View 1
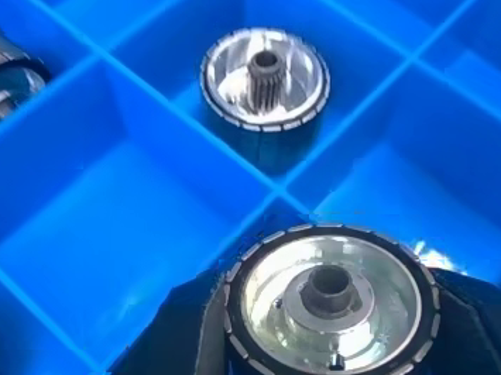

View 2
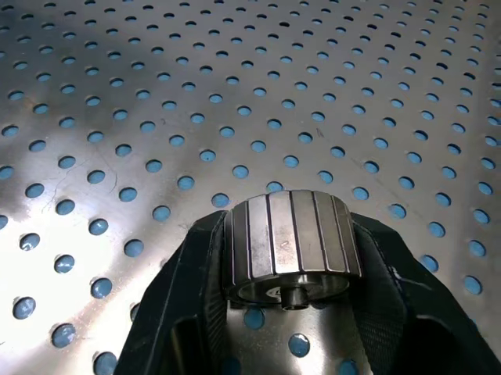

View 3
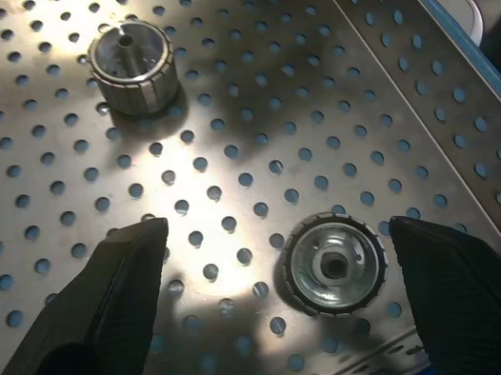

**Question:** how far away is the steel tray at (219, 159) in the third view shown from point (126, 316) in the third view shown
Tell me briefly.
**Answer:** Estimated: 0.106 metres.

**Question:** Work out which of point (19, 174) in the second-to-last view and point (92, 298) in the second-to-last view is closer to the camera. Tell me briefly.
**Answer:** That's point (92, 298) in the second-to-last view.

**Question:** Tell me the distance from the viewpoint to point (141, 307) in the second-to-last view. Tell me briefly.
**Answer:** About 0.066 metres.

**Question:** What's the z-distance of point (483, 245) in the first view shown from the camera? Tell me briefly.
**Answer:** It's about 0.146 metres away.

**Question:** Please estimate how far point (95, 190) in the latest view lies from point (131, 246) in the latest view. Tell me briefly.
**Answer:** 0.091 metres or so.

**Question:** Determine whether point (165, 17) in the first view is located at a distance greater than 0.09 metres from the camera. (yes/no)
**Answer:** yes

